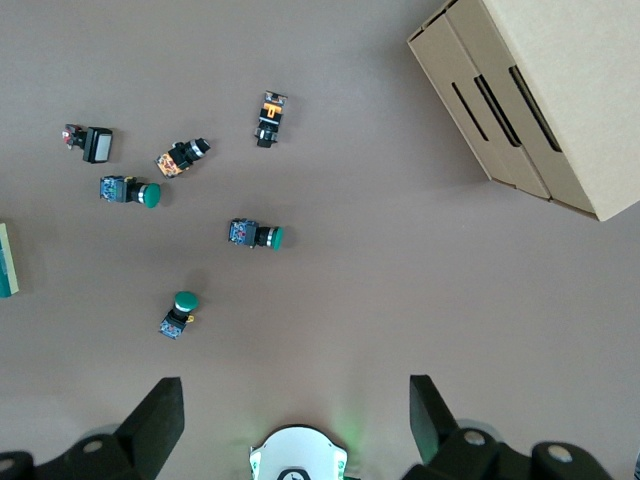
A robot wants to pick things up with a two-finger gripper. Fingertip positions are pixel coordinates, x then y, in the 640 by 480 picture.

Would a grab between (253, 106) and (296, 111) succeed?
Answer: Yes

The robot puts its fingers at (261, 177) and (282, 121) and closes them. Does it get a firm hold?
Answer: No

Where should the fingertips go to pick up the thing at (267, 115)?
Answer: [[255, 116], [287, 126]]

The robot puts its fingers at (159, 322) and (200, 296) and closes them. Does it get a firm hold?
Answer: Yes

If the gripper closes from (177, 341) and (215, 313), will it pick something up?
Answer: No

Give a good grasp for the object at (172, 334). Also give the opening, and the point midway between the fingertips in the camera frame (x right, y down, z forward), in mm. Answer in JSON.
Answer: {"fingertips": [[173, 287], [189, 334]], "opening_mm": 90, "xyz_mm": [-238, 118, 653]}

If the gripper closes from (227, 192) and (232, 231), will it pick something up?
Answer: No

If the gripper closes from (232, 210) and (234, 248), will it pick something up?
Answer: Yes

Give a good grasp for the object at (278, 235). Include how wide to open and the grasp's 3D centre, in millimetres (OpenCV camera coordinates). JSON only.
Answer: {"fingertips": [[253, 250], [260, 215]], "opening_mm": 59, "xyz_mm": [-104, -13, 612]}

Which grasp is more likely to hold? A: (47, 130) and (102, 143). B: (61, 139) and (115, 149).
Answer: B

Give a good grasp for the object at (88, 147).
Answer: [[64, 122], [113, 159]]

